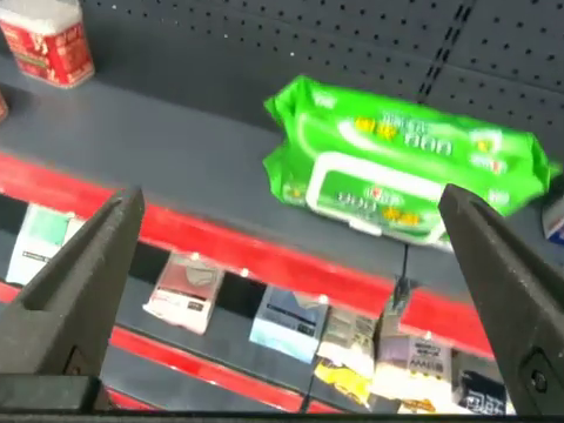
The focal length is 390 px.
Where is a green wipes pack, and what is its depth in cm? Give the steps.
Position in the image: (364, 163)
Endpoints: (285, 142), (526, 201)
Size in the image = sqrt((526 - 285)^2 + (201 - 142)^2) = 248 px
Real size: about 17.9 cm
Depth = focal length * real size / size in the image = 390 * 17.9 / 248 = 28.1 cm
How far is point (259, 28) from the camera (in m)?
0.524
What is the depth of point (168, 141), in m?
0.410
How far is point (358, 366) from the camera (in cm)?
66.9
